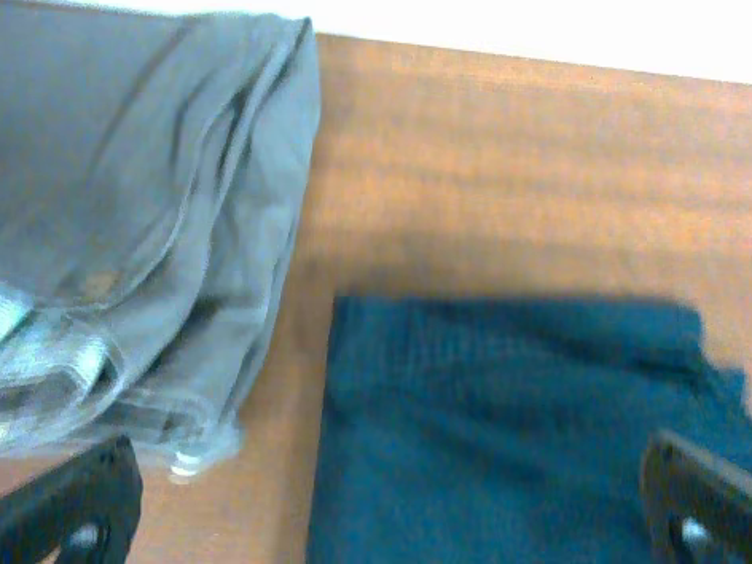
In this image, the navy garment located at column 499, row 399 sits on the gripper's right.
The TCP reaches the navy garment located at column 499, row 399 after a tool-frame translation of 5.9 cm right, 11.3 cm down and 15.5 cm forward.
